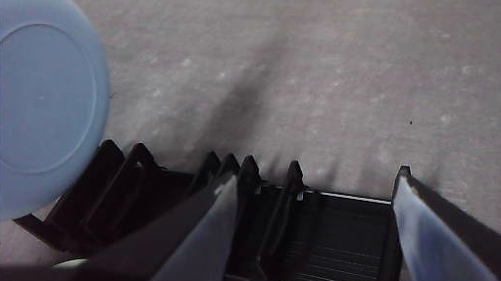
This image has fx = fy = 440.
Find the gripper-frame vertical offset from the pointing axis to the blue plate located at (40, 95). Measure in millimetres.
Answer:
52 down
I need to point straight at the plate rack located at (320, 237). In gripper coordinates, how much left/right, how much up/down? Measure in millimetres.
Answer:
3 right, 223 down
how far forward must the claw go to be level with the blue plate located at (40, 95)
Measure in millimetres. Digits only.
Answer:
213
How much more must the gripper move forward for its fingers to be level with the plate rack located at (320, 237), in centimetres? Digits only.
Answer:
25.3
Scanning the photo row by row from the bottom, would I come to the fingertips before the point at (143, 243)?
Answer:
no
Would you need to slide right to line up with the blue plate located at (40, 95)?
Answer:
no
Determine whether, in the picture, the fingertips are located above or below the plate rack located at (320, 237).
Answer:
above
